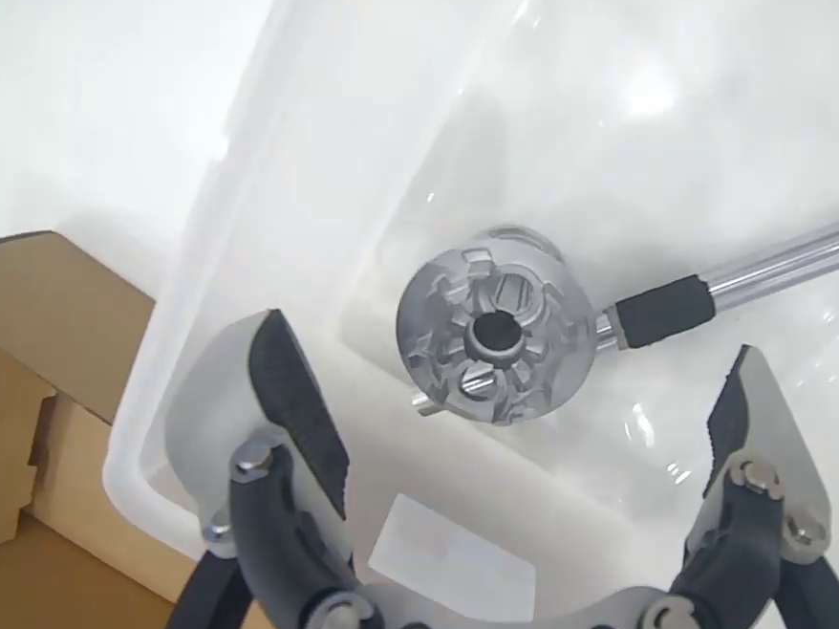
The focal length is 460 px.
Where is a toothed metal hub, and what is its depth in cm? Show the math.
Position in the image: (497, 335)
Edge pixels: (413, 378), (579, 285)
Apparent size = √((579 − 413)² + (378 − 285)²) = 190 px
True size ≈ 5.5 cm
Distance from the camera = focal length × true size ÷ apparent size = 460 × 5.5 ÷ 190 = 13.3 cm
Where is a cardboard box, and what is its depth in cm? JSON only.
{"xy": [25, 615], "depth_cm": 23.3}
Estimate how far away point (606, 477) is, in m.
0.21
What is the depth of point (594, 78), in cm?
15.3
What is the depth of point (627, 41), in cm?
14.7
